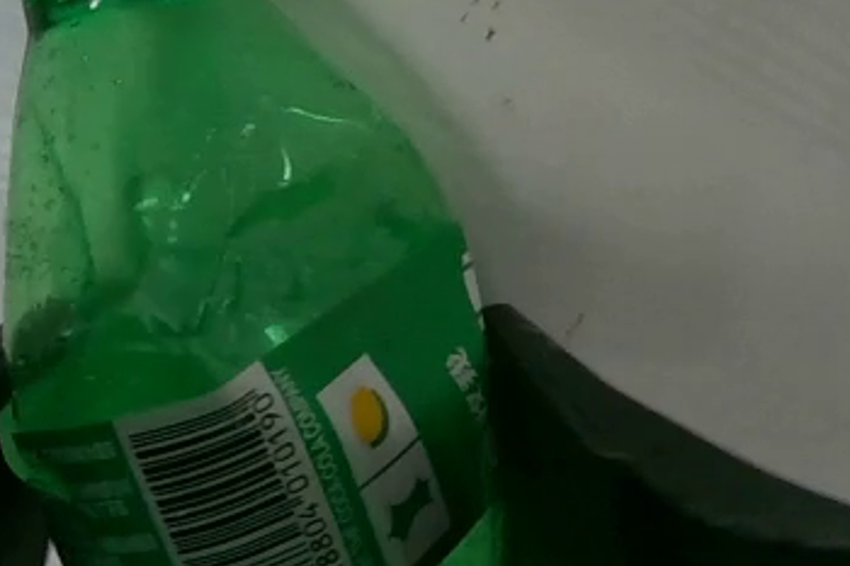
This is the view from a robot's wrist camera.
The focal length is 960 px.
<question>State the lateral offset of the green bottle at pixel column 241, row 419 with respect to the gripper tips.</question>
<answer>Maybe 0.1 cm to the left.</answer>
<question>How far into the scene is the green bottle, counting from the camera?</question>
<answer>It's 9.2 cm away.</answer>
